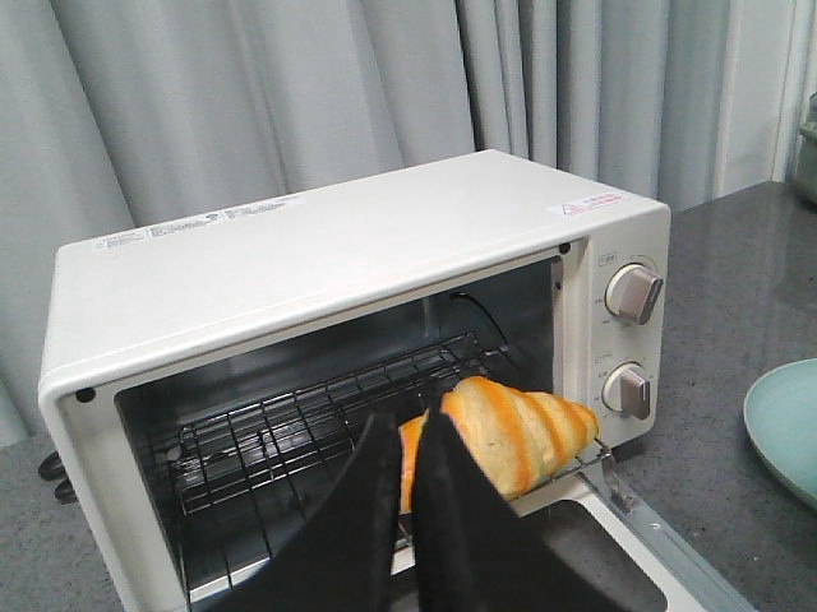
Measured sideways from the fingers, the position of the oven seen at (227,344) is 8.2 centimeters to the left.
The left-right offset of the bread with respect to the end effector is 6.2 centimeters to the right.
Counting only the direction the gripper points, the bread is ahead of the jaw tips by 18.9 centimeters.
The z-distance from the camera to the oven is 29.6 centimeters.
